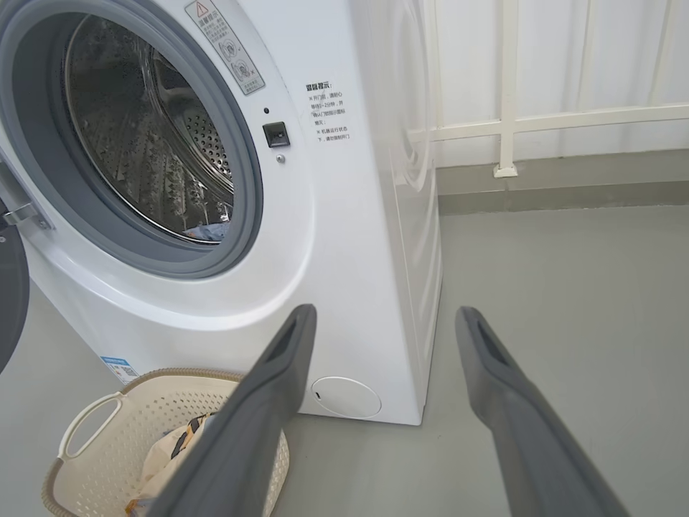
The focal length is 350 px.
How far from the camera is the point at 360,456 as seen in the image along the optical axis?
0.525 m

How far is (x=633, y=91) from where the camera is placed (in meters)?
0.868

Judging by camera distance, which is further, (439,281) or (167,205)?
(439,281)

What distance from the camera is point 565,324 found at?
62.7 cm

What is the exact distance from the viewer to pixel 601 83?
88.7cm

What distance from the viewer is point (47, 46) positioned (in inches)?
14.91

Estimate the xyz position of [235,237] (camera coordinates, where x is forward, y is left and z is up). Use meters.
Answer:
(0.419, 0.126, 0.024)

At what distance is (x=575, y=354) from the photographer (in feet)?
1.862

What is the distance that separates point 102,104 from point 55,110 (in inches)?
2.89

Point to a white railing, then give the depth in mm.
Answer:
[634,114], 868 mm

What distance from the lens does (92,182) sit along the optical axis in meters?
0.502

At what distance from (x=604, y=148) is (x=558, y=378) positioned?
2.856ft

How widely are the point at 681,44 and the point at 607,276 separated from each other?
64.3cm

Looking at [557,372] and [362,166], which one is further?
[557,372]

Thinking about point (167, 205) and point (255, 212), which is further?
point (167, 205)

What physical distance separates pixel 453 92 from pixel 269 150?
2.814 ft

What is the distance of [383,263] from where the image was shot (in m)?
0.360

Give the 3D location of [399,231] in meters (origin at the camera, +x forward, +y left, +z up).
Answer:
(0.380, -0.059, 0.029)
